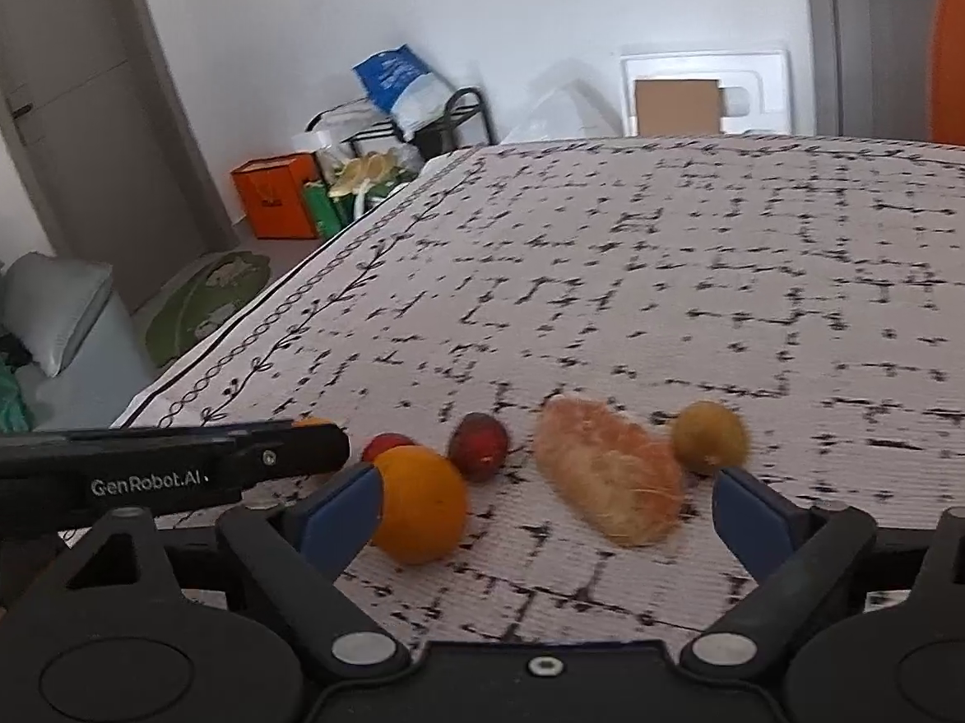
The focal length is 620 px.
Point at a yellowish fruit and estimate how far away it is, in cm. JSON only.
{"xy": [708, 437], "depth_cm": 19.4}
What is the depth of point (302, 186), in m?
2.223
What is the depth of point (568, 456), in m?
0.210
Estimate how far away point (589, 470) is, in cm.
20.2
